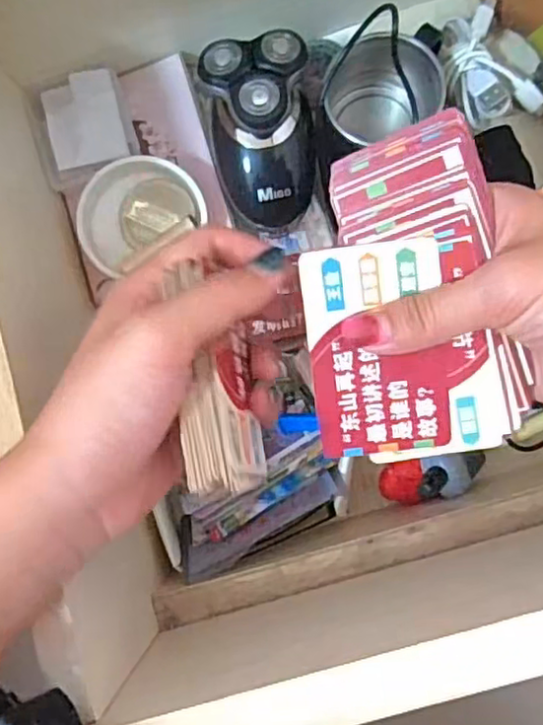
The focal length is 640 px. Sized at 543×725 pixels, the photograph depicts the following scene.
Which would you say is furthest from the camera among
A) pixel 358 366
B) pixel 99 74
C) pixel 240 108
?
pixel 99 74

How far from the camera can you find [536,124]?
389 millimetres

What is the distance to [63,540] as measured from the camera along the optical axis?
20.6cm

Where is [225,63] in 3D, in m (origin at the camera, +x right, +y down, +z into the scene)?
(-0.024, -0.153, 0.322)

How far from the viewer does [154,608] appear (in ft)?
1.074

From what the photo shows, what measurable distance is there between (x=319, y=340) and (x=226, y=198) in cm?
15.7

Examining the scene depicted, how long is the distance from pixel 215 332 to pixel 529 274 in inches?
4.04

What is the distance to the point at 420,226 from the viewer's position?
0.765 feet

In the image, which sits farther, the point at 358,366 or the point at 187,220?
the point at 187,220

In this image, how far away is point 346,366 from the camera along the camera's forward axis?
0.246 m

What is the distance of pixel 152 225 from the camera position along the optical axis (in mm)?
364

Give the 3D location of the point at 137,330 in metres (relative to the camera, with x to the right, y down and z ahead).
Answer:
(-0.043, -0.010, 0.201)

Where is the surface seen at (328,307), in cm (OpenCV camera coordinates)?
(2.1, -2.1, 24.2)

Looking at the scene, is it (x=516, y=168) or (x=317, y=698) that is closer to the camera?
(x=317, y=698)

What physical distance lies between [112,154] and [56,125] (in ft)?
0.117

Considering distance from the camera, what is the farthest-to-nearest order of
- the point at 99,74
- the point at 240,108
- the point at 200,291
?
1. the point at 99,74
2. the point at 240,108
3. the point at 200,291

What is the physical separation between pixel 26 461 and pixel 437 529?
205 mm

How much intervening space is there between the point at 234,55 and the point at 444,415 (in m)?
0.209

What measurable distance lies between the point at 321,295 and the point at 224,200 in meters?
0.155

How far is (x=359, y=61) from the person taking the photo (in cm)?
38.5

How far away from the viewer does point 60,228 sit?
358 mm

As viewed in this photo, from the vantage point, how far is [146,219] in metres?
0.365

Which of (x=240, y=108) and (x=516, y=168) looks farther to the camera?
(x=516, y=168)
